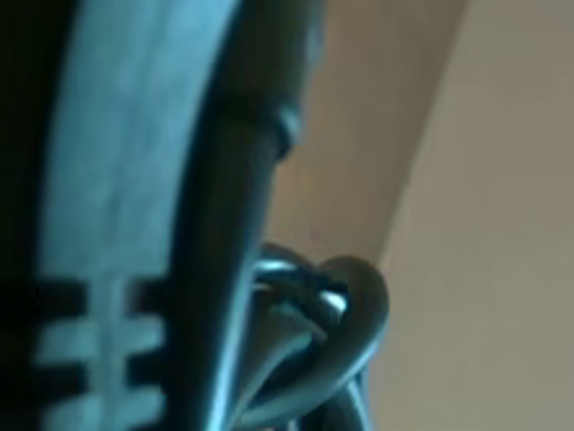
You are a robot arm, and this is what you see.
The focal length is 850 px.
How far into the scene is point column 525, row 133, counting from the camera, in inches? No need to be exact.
approximately 34 inches

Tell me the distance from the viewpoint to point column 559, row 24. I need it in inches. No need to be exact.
approximately 34 inches

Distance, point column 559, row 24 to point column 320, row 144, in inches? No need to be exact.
approximately 13 inches

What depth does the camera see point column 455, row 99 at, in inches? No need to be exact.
approximately 35 inches

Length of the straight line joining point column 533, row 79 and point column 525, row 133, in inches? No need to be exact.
approximately 2 inches

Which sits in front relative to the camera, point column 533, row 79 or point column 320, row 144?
point column 320, row 144

